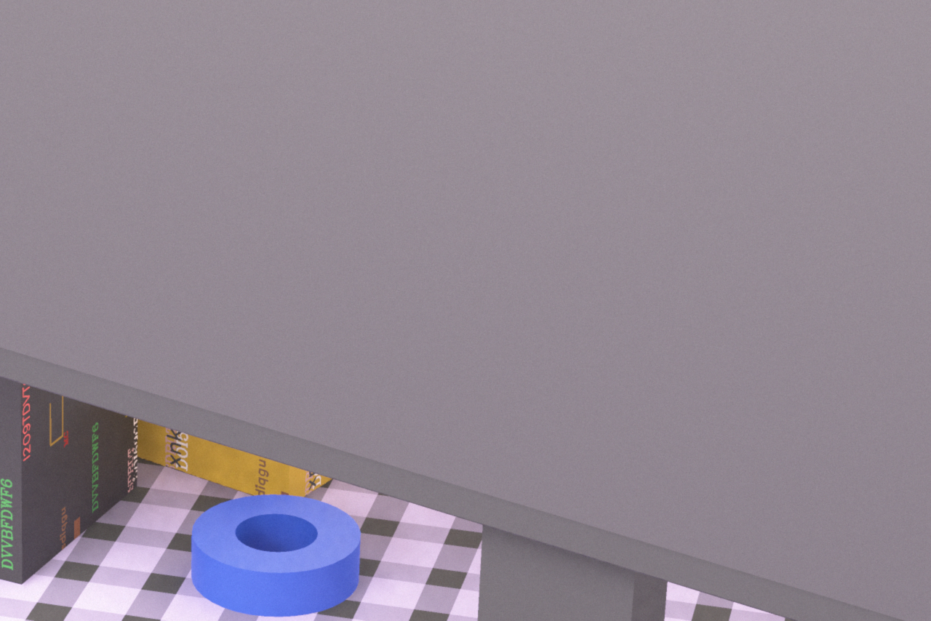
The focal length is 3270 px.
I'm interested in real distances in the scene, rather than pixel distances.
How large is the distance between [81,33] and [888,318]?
0.938 feet

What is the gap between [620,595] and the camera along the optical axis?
1.029m

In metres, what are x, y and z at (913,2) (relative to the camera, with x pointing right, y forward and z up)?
(0.123, 0.899, 0.085)

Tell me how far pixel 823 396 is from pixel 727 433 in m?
0.036

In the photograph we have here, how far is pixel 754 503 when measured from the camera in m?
0.980

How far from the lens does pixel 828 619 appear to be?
98.1 cm

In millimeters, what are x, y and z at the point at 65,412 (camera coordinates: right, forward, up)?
(-155, 1261, -39)

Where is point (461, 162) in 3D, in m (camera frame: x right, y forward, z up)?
(-0.001, 0.993, 0.045)

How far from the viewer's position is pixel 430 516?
52.17 inches

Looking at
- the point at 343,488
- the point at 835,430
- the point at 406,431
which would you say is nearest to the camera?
the point at 835,430

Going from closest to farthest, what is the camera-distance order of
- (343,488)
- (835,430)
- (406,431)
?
(835,430) < (406,431) < (343,488)

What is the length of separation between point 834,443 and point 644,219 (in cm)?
8.6

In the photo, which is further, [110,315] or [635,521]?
[110,315]

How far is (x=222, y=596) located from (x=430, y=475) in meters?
0.230

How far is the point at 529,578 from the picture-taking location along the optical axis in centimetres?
104.5

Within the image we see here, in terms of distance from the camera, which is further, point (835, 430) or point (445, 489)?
point (445, 489)

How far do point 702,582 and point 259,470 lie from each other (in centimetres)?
36.4

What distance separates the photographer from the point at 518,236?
992mm

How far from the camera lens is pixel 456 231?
1003mm

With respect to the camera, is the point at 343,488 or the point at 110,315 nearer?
the point at 110,315

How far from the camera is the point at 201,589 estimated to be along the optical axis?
1.255 meters

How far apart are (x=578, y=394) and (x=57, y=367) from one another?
0.665 feet

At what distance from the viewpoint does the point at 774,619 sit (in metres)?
1.260
